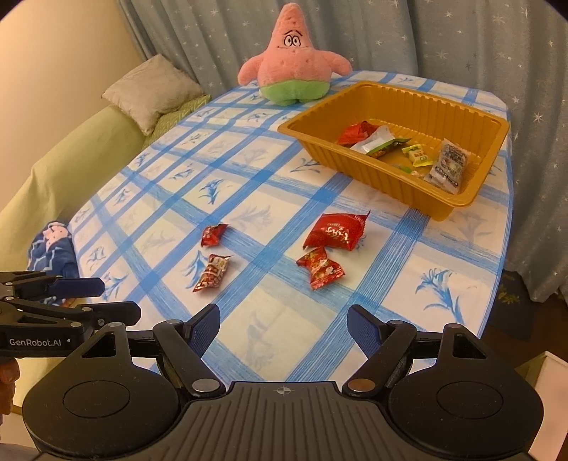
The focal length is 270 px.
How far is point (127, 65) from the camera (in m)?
1.215
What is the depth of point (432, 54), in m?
0.526
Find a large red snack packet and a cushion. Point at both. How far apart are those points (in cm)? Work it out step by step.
Large red snack packet: pixel (324, 271), depth ≈ 24.5 cm
Cushion: pixel (154, 88), depth ≈ 111.4 cm
Difference across the image ≈ 111.9 cm
Depth difference = 111.4 − 24.5 = 86.9 cm
Total distance = √(difference across the image² + depth difference²) = √(111.9² + 86.9²) = 141.7 cm
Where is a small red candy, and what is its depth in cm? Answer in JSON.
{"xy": [212, 234], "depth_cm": 32.0}
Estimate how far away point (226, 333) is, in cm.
24.6
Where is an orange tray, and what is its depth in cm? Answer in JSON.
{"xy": [419, 116], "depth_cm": 34.9}
